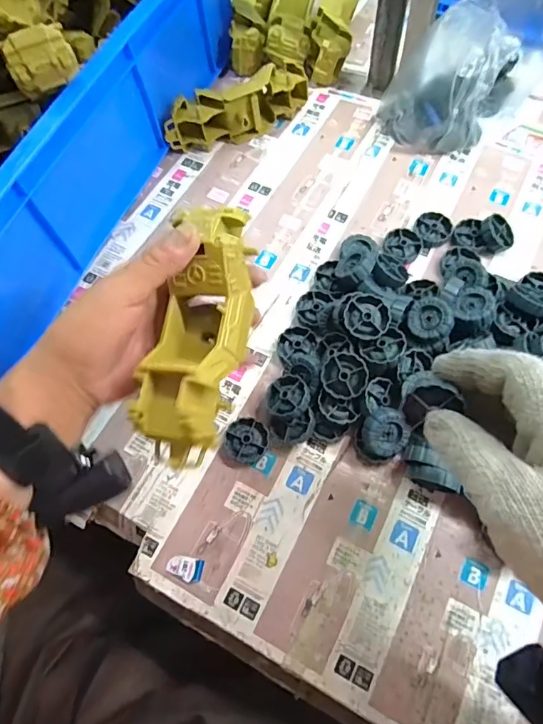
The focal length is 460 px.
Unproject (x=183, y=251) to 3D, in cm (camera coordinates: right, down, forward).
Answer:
(-5.5, -7.0, 28.8)

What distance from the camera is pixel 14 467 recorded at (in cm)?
27.6

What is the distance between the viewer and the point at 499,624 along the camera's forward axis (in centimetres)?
34.9

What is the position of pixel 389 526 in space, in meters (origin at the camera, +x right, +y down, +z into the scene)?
(0.098, 0.137, 0.381)

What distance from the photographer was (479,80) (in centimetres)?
47.3

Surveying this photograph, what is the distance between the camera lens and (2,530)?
0.27 m

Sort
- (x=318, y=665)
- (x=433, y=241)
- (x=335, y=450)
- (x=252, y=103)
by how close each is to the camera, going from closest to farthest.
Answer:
(x=318, y=665)
(x=335, y=450)
(x=433, y=241)
(x=252, y=103)

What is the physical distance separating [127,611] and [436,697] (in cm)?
27.8

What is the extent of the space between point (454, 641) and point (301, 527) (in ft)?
0.46

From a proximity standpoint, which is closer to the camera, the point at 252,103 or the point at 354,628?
the point at 354,628

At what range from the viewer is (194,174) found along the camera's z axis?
1.820ft

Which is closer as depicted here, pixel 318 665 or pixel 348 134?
pixel 318 665

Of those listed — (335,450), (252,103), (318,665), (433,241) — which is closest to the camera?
(318,665)

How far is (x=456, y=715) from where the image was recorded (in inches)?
12.91

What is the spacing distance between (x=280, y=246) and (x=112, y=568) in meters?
0.37

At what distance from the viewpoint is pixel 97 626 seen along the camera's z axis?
433 millimetres

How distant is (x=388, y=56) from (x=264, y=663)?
0.65 metres

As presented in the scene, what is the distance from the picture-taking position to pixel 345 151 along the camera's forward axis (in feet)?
1.79

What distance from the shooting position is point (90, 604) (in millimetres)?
440

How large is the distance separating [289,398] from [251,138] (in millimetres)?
356

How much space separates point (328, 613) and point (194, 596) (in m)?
0.11

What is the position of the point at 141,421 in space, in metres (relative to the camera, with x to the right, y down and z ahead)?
(-0.080, 0.037, 0.282)

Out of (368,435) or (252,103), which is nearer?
(368,435)
